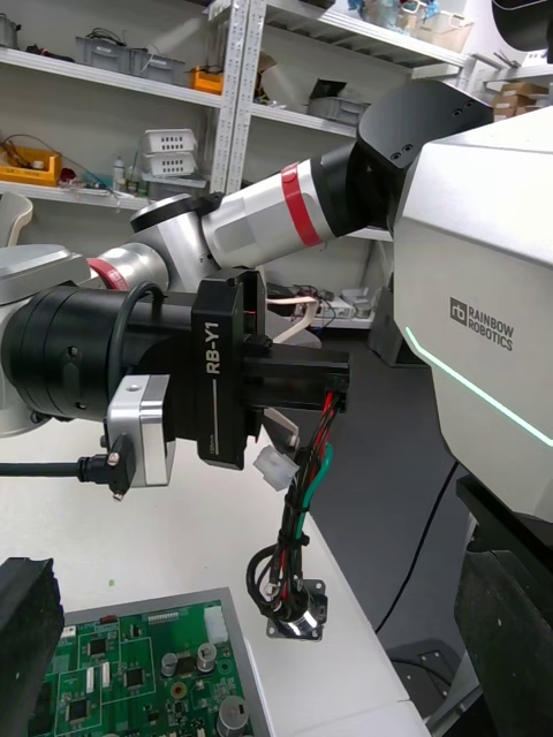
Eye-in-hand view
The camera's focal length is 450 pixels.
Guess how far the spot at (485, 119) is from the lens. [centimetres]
39.3 centimetres
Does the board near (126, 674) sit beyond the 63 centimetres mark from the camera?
no
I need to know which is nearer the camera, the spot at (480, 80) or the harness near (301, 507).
the harness near (301, 507)
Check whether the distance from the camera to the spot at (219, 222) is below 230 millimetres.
no
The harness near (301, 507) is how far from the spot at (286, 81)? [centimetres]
329.9 centimetres
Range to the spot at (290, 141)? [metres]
3.000 metres
